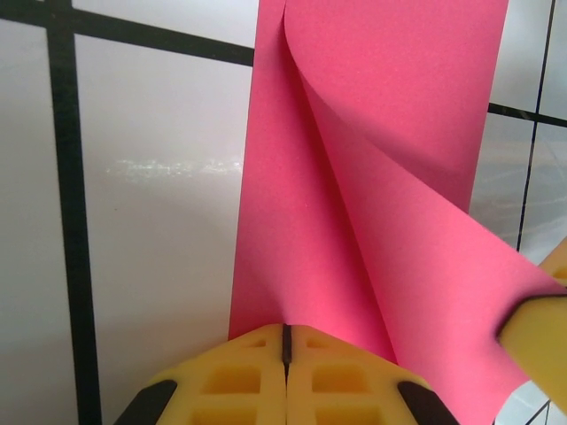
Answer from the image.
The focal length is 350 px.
**Question:** So how far away from us is the spot at (454, 289) in this picture? Roughly is fine.
**Answer:** 3 inches.

**Question:** quick q: the spot at (109, 284) farther from cam than the spot at (519, 19)? Yes or no?
**Answer:** No.

**Question:** Along the viewing direction, how far away is the spot at (230, 78)? Roughly is fine.
**Answer:** 3 inches.

**Question:** How far is the spot at (217, 277) located from the spot at (230, 78)? Roughly is fine.
**Answer:** 2 inches.

**Question:** distance from camera to the spot at (293, 35)? Roughly is fine.
**Answer:** 3 inches.

**Question:** Along the viewing direction, how far away is the spot at (504, 391)? Roughly is fine.
**Answer:** 4 inches.

